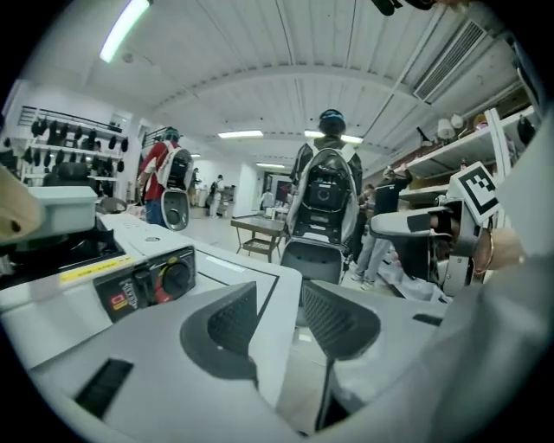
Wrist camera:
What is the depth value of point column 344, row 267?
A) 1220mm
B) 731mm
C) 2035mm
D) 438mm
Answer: C) 2035mm
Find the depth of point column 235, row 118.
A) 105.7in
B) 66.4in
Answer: A) 105.7in
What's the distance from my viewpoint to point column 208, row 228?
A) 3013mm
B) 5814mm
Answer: A) 3013mm
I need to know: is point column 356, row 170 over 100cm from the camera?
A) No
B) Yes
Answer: A) No
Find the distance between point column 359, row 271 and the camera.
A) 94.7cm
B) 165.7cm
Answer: B) 165.7cm
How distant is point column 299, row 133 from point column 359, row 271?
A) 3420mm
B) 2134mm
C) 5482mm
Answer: A) 3420mm
